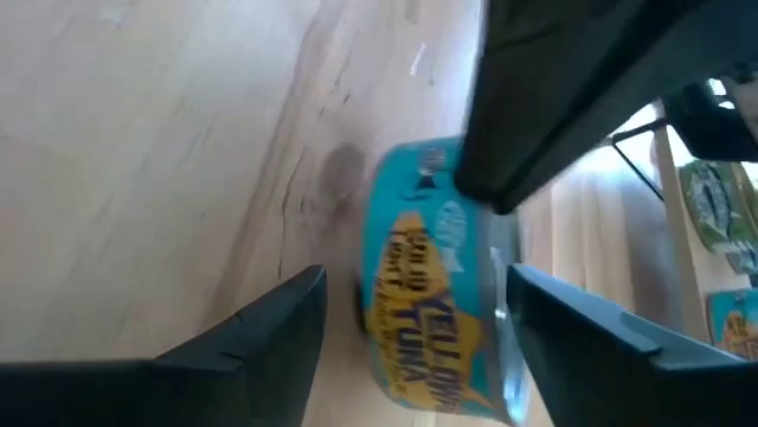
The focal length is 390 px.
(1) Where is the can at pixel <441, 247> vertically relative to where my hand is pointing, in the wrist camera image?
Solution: 1.4 centimetres up
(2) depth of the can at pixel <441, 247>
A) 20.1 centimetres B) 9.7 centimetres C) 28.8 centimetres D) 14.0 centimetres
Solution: B
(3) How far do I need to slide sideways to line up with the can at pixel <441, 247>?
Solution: 0.3 centimetres to the right
